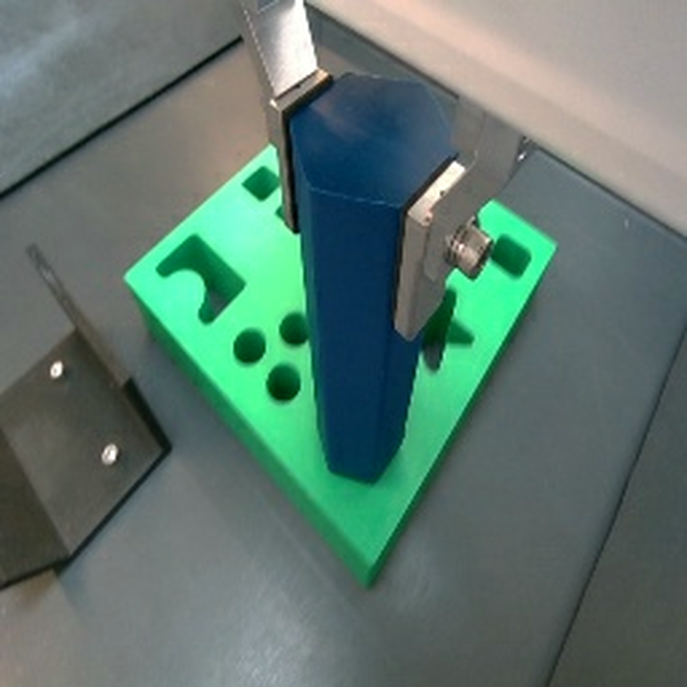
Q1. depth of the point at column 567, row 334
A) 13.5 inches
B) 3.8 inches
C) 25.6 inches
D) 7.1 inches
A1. A) 13.5 inches

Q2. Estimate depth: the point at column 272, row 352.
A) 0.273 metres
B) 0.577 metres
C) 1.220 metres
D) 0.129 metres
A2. A) 0.273 metres

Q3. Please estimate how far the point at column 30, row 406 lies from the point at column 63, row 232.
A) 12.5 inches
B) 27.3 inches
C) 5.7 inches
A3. C) 5.7 inches

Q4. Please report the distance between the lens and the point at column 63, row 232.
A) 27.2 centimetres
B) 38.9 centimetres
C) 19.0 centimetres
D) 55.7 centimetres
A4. B) 38.9 centimetres

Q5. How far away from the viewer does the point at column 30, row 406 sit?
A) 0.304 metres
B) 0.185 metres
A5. A) 0.304 metres

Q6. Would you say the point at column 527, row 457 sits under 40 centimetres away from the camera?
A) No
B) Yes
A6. B) Yes

